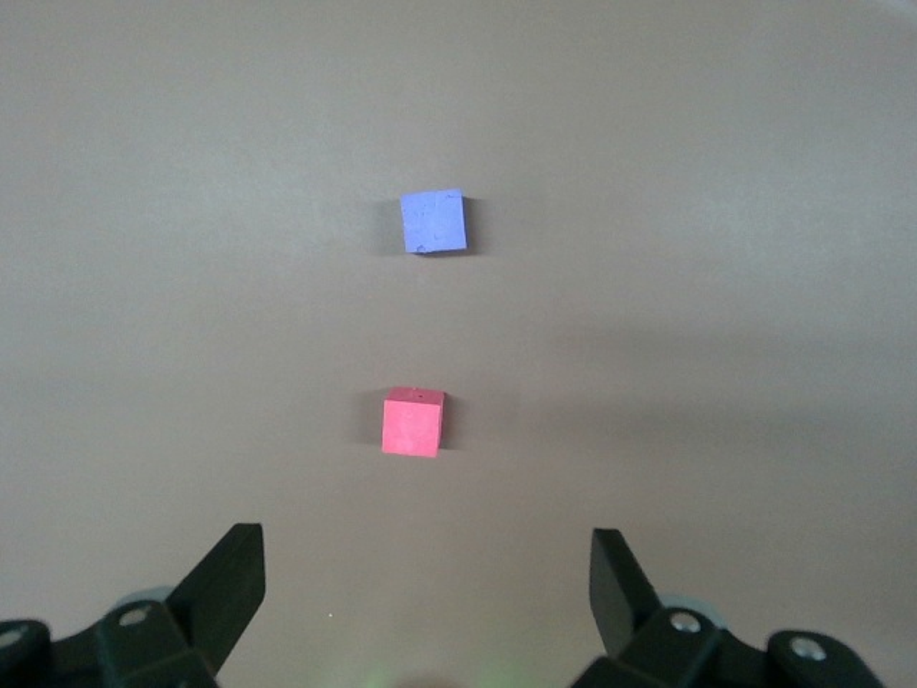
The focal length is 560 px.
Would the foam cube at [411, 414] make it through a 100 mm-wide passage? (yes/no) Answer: yes
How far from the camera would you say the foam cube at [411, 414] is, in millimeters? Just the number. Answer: 592
